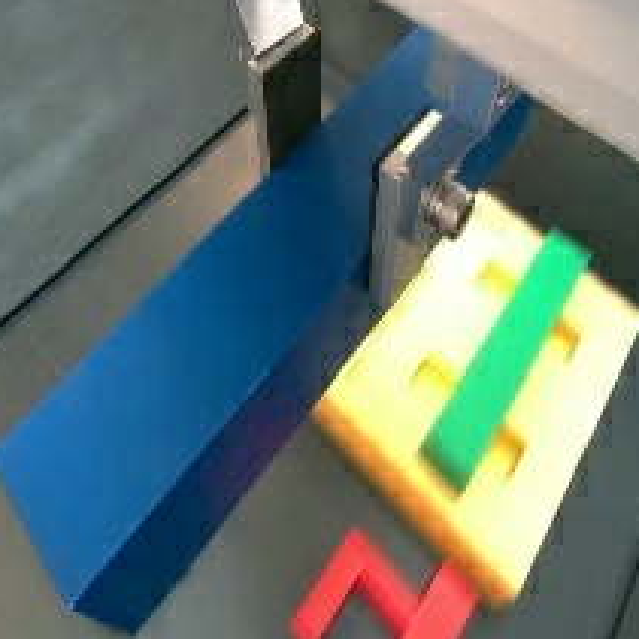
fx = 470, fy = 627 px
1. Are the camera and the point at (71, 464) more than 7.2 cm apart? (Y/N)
Y
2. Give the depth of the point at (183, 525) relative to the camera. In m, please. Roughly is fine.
0.12 m
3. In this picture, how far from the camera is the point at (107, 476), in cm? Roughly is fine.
11 cm
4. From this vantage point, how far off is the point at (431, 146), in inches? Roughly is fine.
5 in
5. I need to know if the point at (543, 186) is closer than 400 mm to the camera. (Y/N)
N
